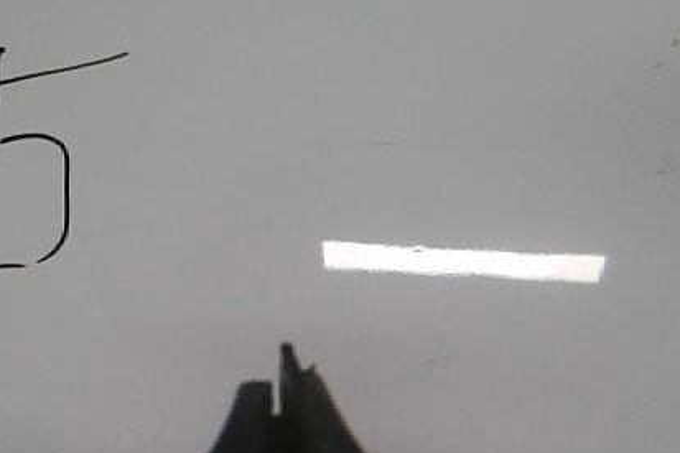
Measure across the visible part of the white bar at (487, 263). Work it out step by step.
Real span: about 12.2 cm
Edges: (322, 255), (602, 269)
Apparent span = sqrt((602 - 322)^2 + (269 - 255)^2) = 280 px
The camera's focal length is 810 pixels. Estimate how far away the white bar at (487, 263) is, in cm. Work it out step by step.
Depth = focal length * real span / apparent span = 810 * 12.2 / 280 = 35.3 cm
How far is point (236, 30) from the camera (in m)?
0.397
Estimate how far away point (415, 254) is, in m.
0.368
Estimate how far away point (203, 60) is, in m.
0.397
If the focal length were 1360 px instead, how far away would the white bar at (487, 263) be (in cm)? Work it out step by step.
Depth = focal length * real span / apparent span = 1360 * 12.2 / 280 = 59.3 cm
